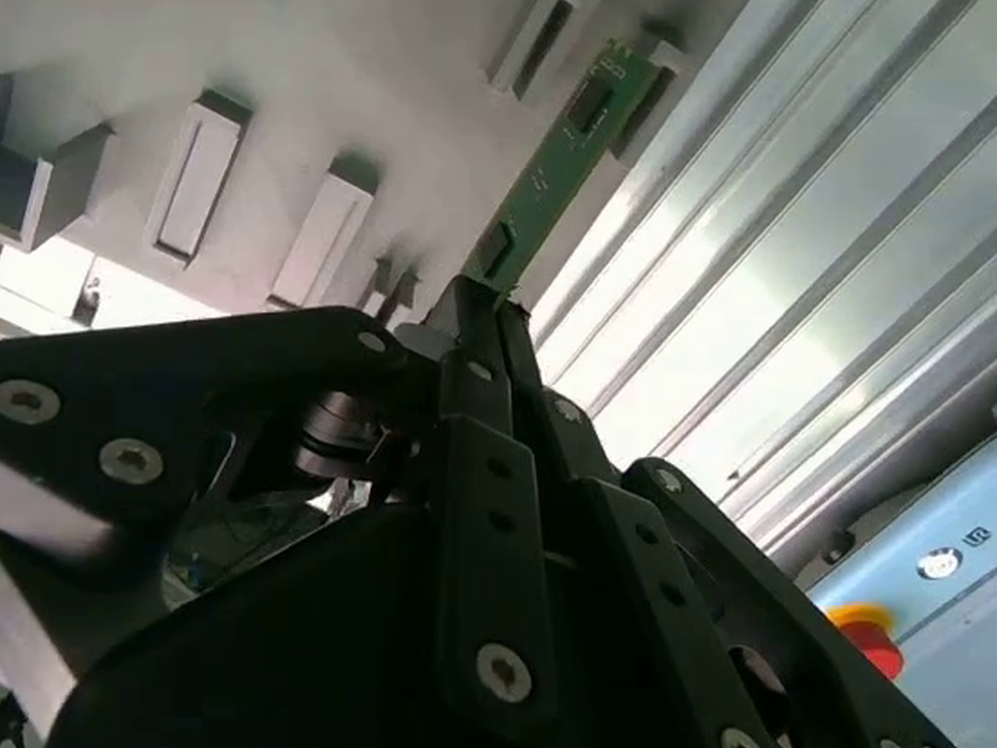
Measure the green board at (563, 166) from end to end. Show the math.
Actual size ~ 5.7 cm
Edge pixels: (485, 282), (639, 57)
Size in pixels = sqrt((639 - 485)**2 + (282 - 57)**2) = 273 px
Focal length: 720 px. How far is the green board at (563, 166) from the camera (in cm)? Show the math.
Depth = focal length * actual size / size in pixels = 720 * 5.7 / 273 = 15.0 cm
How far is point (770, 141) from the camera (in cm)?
24.5
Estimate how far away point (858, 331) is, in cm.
28.4
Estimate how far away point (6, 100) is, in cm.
23.4
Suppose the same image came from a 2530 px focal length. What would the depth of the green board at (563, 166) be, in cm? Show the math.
Depth = focal length * actual size / size in pixels = 2530 * 5.7 / 273 = 52.8 cm
